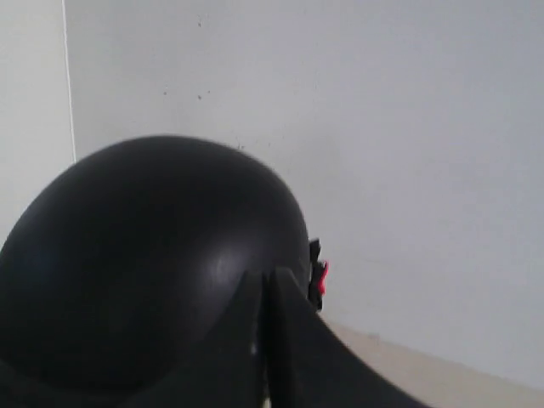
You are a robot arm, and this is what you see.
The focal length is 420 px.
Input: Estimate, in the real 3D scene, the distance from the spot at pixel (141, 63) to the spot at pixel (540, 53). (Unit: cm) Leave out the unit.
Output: 71.2
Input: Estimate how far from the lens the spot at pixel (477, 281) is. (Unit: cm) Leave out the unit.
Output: 63.7
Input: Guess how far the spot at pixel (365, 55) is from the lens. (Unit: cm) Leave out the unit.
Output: 65.0
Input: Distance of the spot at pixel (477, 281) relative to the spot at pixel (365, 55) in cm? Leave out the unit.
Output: 38.3
